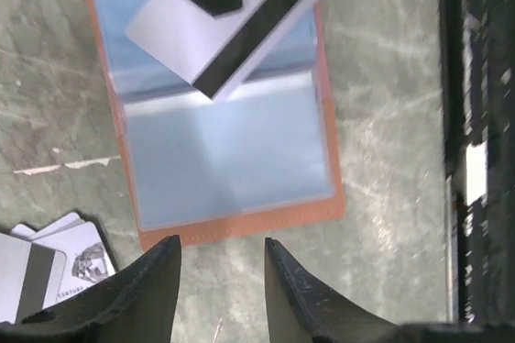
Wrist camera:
How deep is the card holder at (232, 171) relative to the fingertips, in the gripper's pointing direction? Measure in millimeters. 56 mm
